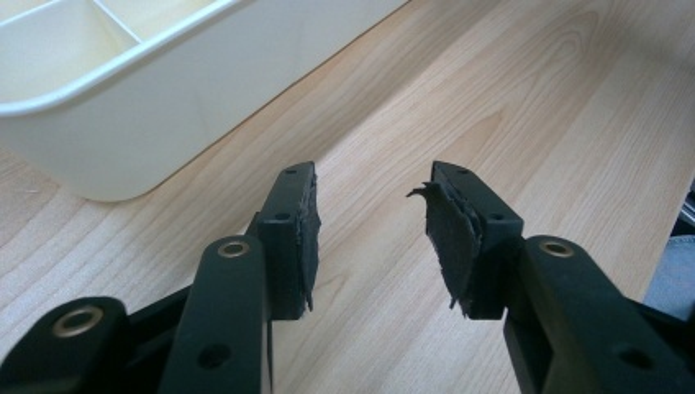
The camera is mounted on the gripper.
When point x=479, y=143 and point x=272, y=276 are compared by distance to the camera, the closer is point x=272, y=276.
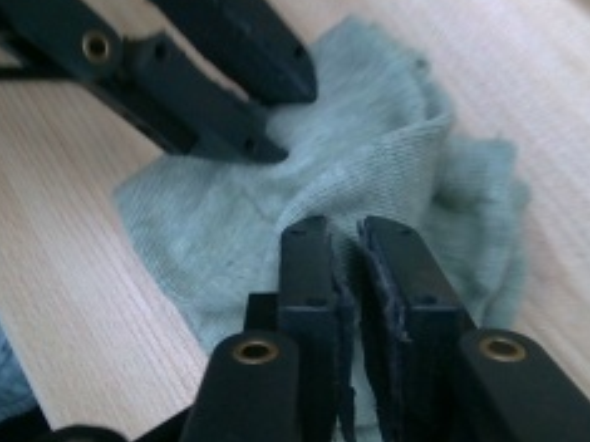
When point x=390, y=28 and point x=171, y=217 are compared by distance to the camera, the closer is point x=171, y=217.
